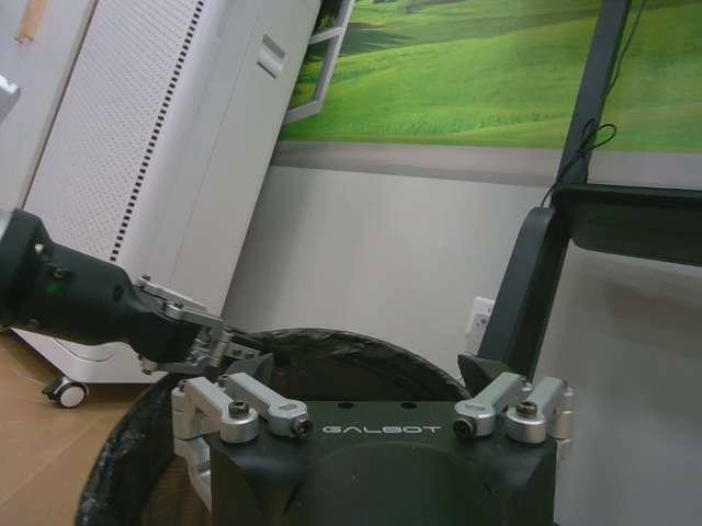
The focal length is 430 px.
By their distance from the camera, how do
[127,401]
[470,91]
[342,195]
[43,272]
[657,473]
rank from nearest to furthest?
[43,272] → [657,473] → [127,401] → [470,91] → [342,195]

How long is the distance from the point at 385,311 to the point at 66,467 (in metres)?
0.669

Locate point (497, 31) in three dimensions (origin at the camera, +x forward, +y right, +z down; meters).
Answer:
(1.017, 0.365, -0.564)

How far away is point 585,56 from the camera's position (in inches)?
34.96

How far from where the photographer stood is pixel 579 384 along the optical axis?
771mm

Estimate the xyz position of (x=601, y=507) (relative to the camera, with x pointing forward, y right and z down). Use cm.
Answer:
(71.7, 43.3, 40.7)

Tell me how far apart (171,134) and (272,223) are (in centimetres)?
48.9

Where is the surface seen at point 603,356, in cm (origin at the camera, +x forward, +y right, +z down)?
(76.1, 46.3, 16.1)

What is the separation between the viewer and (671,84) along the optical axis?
0.792m

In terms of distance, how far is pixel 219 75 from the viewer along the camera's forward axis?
2.925 feet

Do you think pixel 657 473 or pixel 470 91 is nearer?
pixel 657 473

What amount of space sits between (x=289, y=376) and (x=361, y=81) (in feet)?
3.566

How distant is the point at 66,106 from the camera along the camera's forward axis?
1.117 meters

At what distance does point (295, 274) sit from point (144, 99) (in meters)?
0.562

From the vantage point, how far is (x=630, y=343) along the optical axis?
2.439 ft

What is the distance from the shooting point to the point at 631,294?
757 millimetres

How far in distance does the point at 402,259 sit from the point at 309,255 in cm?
28.4

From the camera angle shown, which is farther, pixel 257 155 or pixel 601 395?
pixel 257 155

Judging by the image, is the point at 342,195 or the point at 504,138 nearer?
the point at 504,138

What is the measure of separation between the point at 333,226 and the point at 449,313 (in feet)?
1.327

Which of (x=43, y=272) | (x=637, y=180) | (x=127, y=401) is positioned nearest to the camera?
(x=43, y=272)

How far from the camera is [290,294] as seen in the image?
1197mm

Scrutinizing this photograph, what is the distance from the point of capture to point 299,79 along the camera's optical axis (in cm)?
136.4
